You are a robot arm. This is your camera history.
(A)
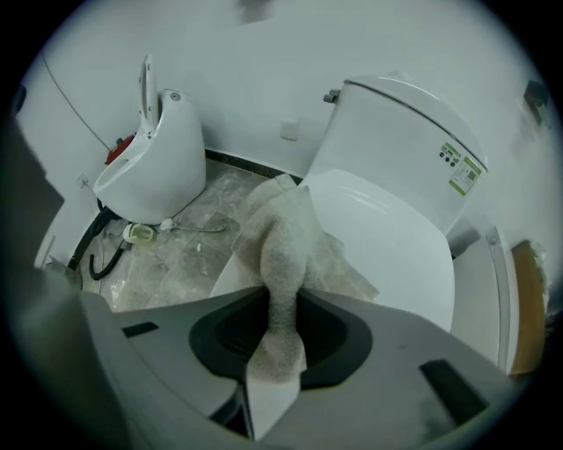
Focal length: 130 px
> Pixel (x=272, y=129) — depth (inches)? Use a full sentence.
As far as I can tell, pixel (x=272, y=129) is 25.1 inches from the camera.
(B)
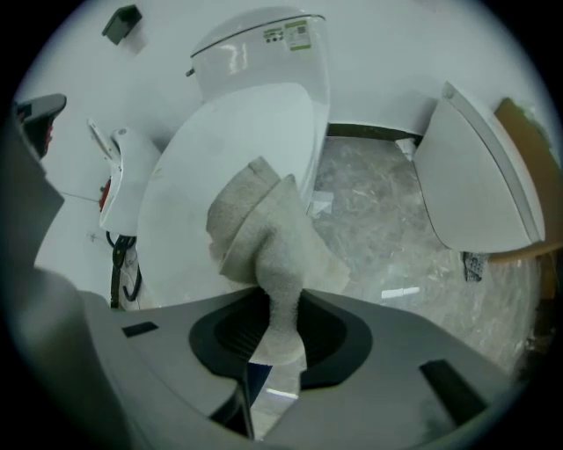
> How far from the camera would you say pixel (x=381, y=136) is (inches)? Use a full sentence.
The distance from the camera to pixel (x=381, y=136) is 26.1 inches.
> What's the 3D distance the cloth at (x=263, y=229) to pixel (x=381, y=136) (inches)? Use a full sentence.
The segment joining the cloth at (x=263, y=229) and pixel (x=381, y=136) has a length of 41.2 inches.
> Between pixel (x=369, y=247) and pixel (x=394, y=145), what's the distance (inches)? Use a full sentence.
From pixel (x=369, y=247) to pixel (x=394, y=145) it is 29.1 inches.
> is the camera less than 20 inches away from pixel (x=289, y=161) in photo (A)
No
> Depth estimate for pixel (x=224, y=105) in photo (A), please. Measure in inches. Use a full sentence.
Along the camera's viewing axis, pixel (x=224, y=105) in photo (A) is 24.3 inches out.
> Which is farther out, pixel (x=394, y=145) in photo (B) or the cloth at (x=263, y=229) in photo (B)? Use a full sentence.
Checking pixel (x=394, y=145) in photo (B) against the cloth at (x=263, y=229) in photo (B), the farther from the camera turns out to be pixel (x=394, y=145) in photo (B).
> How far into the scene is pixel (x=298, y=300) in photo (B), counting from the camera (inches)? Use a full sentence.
Pixel (x=298, y=300) in photo (B) lies at roughly 3.5 inches from the camera.
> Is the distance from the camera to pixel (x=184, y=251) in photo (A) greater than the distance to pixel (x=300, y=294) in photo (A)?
Yes
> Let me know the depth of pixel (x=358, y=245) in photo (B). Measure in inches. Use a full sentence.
Pixel (x=358, y=245) in photo (B) appears at a camera distance of 20.3 inches.
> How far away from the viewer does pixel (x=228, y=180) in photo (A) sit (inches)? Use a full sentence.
Pixel (x=228, y=180) in photo (A) lies at roughly 35.6 inches from the camera.
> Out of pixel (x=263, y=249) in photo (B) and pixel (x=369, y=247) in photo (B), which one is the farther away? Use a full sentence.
Between pixel (x=263, y=249) in photo (B) and pixel (x=369, y=247) in photo (B), the more distant from the lens is pixel (x=369, y=247) in photo (B).
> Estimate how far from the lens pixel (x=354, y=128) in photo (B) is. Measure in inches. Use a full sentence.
Relative to the camera, pixel (x=354, y=128) in photo (B) sits at a depth of 26.5 inches.
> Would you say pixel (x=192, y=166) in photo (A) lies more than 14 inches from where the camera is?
Yes
